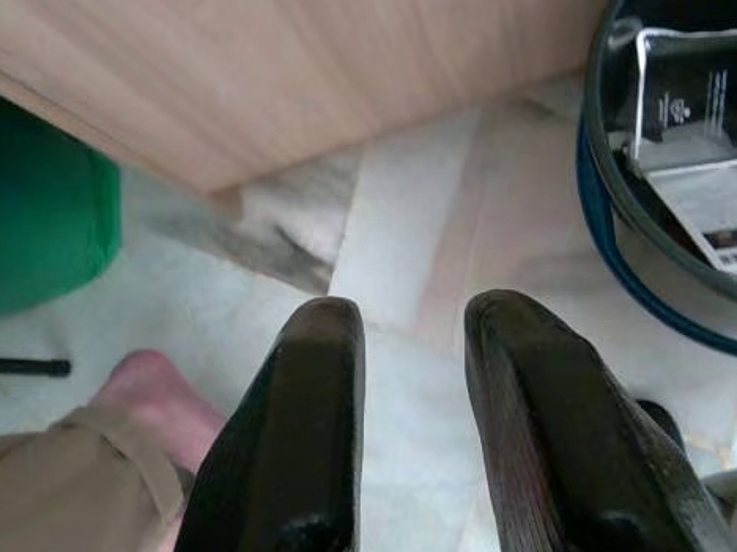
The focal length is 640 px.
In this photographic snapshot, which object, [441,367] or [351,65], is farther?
[441,367]

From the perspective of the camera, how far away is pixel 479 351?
0.089 meters

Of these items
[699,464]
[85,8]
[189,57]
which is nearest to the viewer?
[85,8]

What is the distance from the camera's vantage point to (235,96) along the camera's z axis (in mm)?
541

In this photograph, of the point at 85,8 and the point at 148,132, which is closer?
the point at 85,8

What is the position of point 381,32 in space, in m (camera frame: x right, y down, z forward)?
(0.010, -0.192, 0.500)

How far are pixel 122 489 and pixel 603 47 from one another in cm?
44.2

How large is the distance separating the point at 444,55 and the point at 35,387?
675mm

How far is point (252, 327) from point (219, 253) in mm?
106

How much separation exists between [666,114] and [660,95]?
0.016 meters

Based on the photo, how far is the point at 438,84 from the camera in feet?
2.029

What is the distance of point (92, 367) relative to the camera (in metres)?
0.819

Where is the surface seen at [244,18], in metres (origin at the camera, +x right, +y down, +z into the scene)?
(-0.087, -0.181, 0.445)

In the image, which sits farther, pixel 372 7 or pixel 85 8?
pixel 372 7

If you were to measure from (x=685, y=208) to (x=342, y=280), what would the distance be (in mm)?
376

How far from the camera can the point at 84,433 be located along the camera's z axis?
0.438 meters

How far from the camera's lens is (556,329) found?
0.263ft

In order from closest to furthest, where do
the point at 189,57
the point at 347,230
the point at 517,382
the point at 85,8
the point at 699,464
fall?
the point at 517,382, the point at 85,8, the point at 189,57, the point at 699,464, the point at 347,230

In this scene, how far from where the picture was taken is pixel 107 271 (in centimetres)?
83.7

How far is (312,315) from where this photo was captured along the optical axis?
9.0 centimetres

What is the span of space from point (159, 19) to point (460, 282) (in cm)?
39.2

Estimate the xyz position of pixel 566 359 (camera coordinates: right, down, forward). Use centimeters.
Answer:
(2.2, 0.9, 7.2)

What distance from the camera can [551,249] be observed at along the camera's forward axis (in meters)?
0.658
